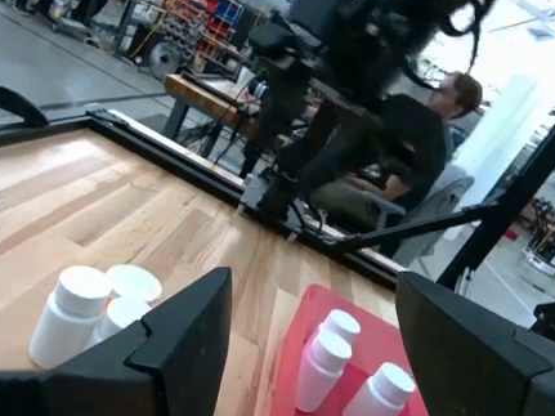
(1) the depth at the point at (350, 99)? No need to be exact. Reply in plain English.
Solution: The z-distance from the camera to the point at (350, 99) is 0.3 meters.
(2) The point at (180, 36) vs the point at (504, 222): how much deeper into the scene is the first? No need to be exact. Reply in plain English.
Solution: The additional distance from the camera to the point at (180, 36), beyond the point at (504, 222), is 3.7 meters.
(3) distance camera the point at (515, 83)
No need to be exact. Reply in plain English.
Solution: The point at (515, 83) lies at roughly 3.9 meters from the camera.
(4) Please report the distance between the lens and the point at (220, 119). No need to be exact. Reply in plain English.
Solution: Measured from the camera, the point at (220, 119) is 1.7 meters away.
